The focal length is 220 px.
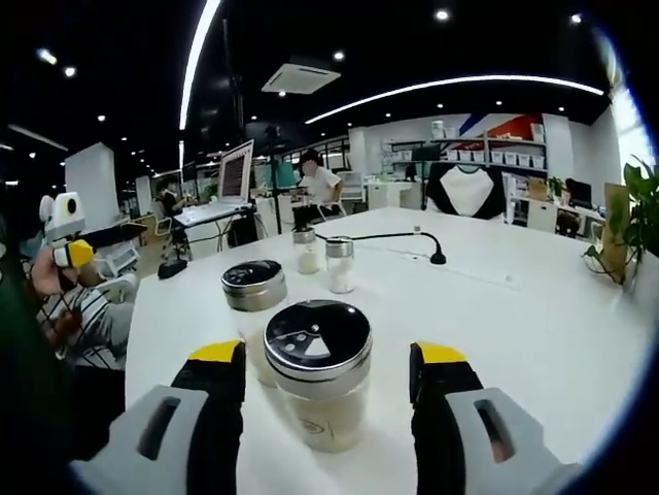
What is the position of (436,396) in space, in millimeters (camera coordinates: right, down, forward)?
(38, 52, 56)

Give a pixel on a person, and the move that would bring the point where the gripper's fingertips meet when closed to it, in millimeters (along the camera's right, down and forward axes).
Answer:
(319, 184), offset (-100, -785, 2319)

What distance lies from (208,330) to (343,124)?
249.88 inches

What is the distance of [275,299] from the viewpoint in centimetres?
15.8

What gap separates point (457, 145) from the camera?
393.7cm

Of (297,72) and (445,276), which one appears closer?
(445,276)

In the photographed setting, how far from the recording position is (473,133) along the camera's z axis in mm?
3658

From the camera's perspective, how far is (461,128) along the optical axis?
12.582ft

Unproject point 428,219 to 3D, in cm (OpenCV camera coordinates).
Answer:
(42.2, -11.7, 83.1)

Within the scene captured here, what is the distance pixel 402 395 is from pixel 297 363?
147 millimetres

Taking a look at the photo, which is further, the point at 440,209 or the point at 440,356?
the point at 440,209

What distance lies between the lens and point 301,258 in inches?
16.96

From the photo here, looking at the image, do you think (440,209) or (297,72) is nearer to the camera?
(440,209)

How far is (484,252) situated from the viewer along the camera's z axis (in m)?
0.451

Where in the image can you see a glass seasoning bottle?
(317, 376)

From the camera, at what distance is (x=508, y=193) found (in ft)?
6.069

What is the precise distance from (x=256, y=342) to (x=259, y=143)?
6.710 ft

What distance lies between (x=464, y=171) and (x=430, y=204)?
29.2 centimetres

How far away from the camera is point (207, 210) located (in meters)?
0.770
